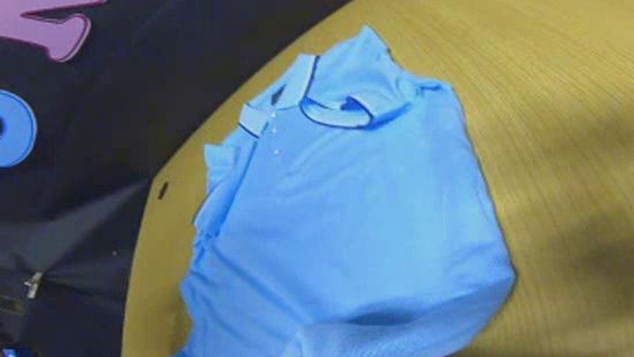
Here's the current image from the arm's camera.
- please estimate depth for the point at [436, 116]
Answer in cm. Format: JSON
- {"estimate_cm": 28.5}
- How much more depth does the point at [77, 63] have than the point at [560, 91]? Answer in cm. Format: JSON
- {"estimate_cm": 33.3}
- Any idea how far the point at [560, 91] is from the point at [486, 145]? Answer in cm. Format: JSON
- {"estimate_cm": 7.4}
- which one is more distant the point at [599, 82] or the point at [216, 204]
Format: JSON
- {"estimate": "point at [216, 204]"}
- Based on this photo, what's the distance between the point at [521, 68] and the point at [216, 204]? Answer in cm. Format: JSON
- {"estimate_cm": 39.9}
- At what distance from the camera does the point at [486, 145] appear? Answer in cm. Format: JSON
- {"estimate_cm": 24.1}
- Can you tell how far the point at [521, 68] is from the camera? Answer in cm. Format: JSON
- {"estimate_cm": 24.6}
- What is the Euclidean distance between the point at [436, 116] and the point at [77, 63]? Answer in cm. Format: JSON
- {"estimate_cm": 62.8}
